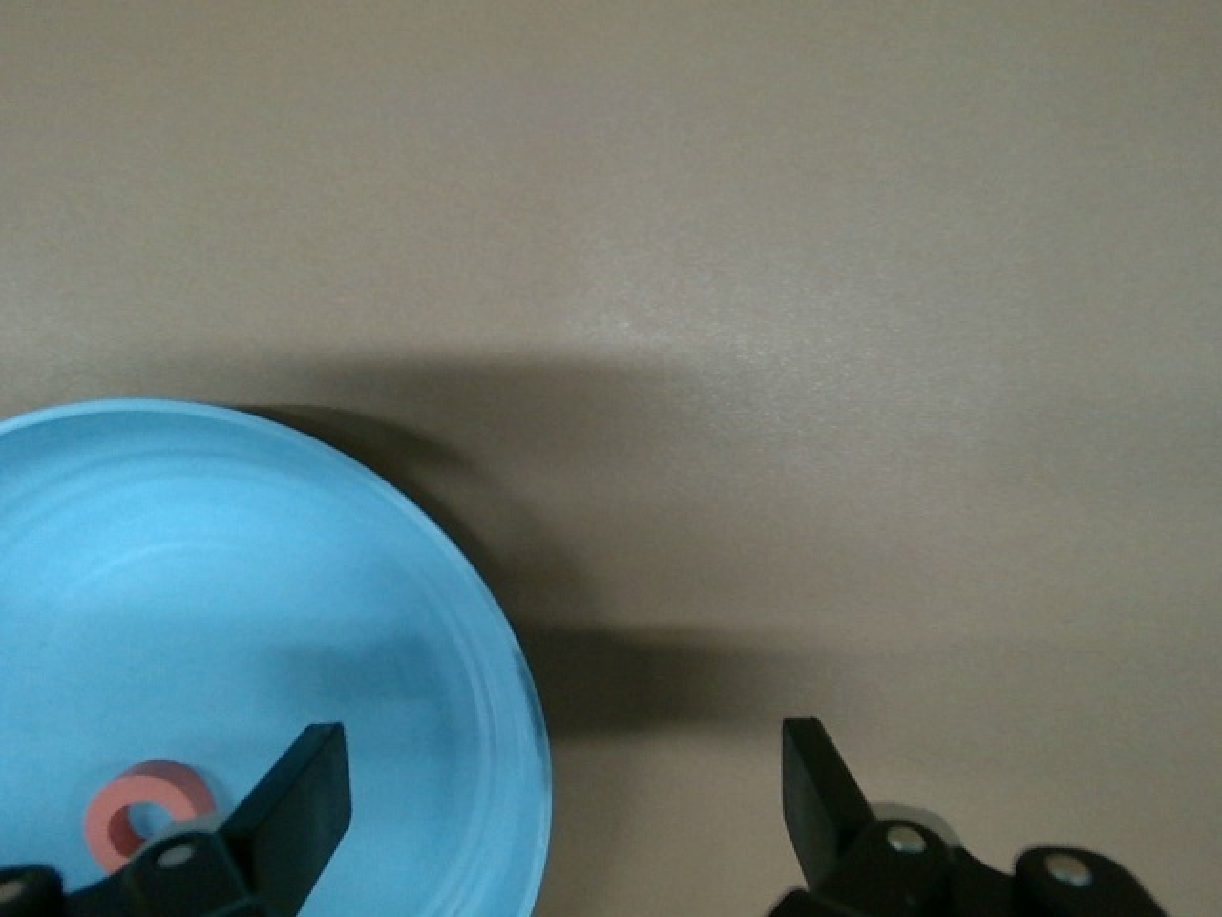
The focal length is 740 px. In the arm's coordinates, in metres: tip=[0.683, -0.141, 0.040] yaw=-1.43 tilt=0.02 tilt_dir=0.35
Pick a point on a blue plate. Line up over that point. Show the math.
Blue plate: pixel (218, 587)
Going straight down, the gripper lands at: (576, 659)
Error right in the image ≈ -0.099 m
Error up in the image ≈ 0.022 m
Image right, in the arm's axes = (cos(yaw), sin(yaw)) = (cos(-1.43), sin(-1.43)) = (0.140, -0.990)
Image up, in the arm's axes = (-sin(yaw), cos(yaw)) = (0.990, 0.140)
Move = error right × image right + error up × image up = -0.099 × (0.140, -0.990) + 0.022 × (0.990, 0.140) = (0.008, 0.101) m
Target = tip + move = (0.683, -0.141) + (0.008, 0.101) = (0.691, -0.040) m
Length of the move = √(0.008² + 0.101²) = 0.101 m
Lined up before the move (within 0.02 m)? 0.101 ≥ 0.02, so no
